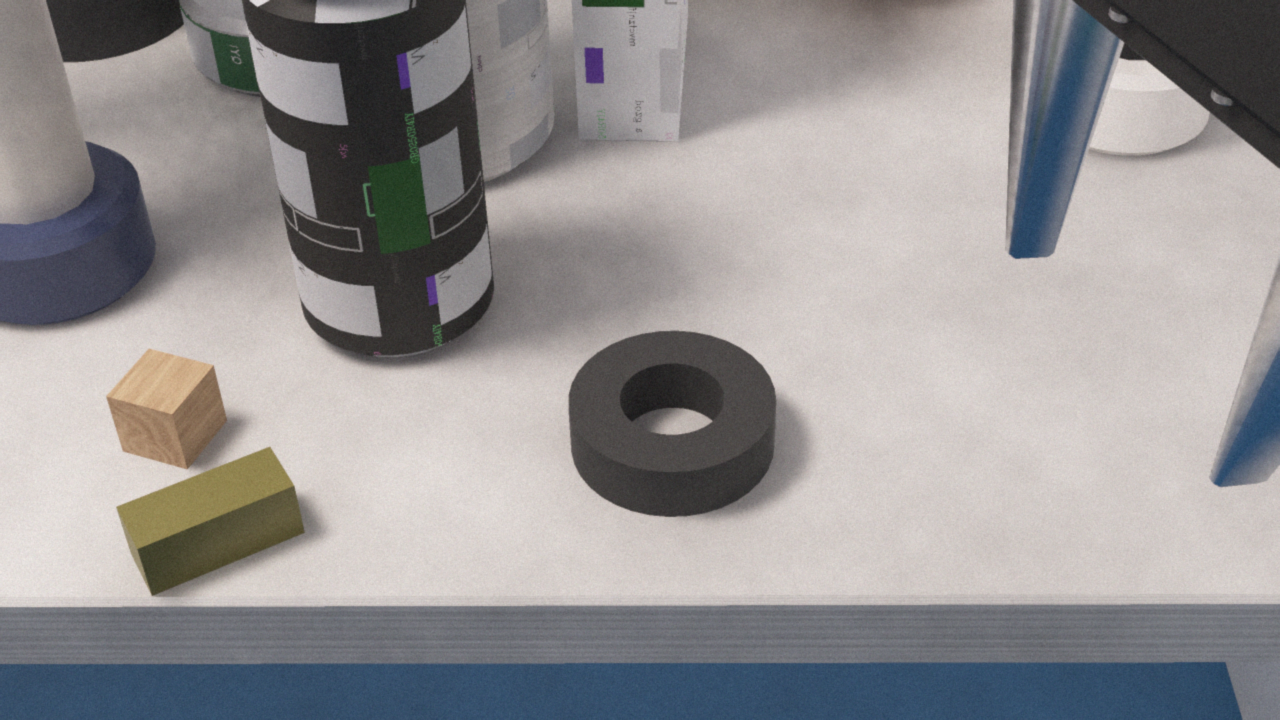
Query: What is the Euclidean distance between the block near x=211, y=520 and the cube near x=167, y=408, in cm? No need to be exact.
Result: approx. 5 cm
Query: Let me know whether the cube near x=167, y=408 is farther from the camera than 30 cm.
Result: yes
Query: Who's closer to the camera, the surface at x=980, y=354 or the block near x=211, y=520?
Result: the block near x=211, y=520
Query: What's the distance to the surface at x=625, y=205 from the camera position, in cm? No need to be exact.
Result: approx. 64 cm
